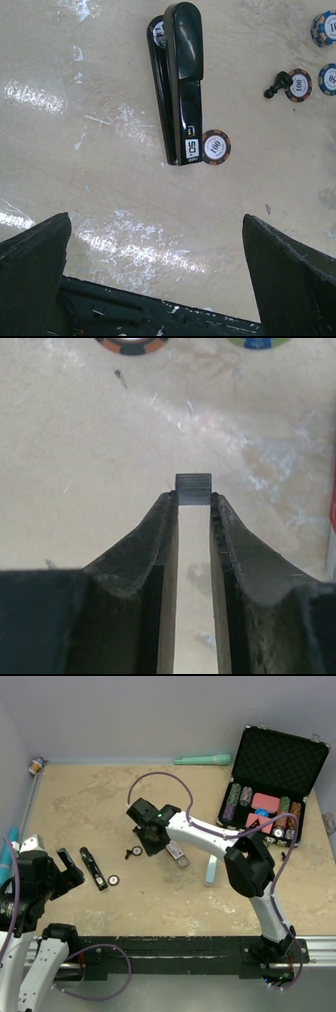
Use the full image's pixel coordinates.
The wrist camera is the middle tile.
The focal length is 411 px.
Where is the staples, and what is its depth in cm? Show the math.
Position in the image: (193, 488)
Edges: (176, 489), (211, 489)
Apparent size = 211 − 176 = 35 px
Physical size ≈ 1.3 cm
Distance from the camera = focal length × physical size / apparent size = 411 × 1.3 / 35 = 15.3 cm
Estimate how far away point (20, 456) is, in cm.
20.1
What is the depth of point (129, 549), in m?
0.095
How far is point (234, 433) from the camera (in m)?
0.189
